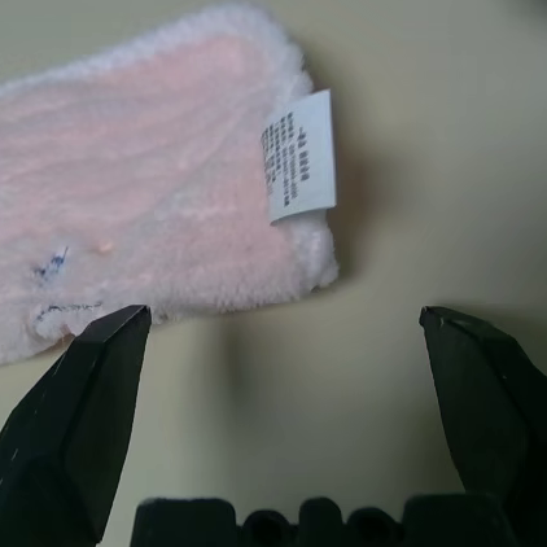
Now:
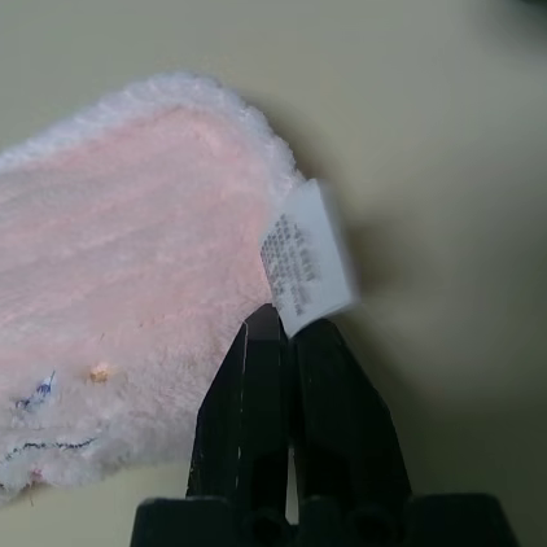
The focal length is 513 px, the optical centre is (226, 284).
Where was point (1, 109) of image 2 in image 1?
[72, 41]
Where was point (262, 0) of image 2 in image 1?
out of view
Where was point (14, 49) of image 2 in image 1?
out of view
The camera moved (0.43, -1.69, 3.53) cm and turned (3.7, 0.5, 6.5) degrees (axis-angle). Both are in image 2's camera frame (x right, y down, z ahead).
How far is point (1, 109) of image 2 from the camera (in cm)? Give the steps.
Same point in image 1: (72, 41)
Lens distortion: small
Corrected for the turn = (72, 41) rotated by (-3.7, -0.5, -6.5) degrees = (47, 98)
Parallax in x = 47 − 1 = 46 px
Pixels from centre = 47 − 226 = -179 px
Depth = (focal length × move right − pixels from centre × move ahead) / parallax = (513 × 0.43 − (-179) × 3.53) / 46 = (220.59 − (-631.87)) / 46 = 852.46 / 46 = 18.5 cm
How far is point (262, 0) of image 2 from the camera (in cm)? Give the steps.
Same point in image 1: out of view, so can't triangulate
Estimated depth ≈ 15.9 cm
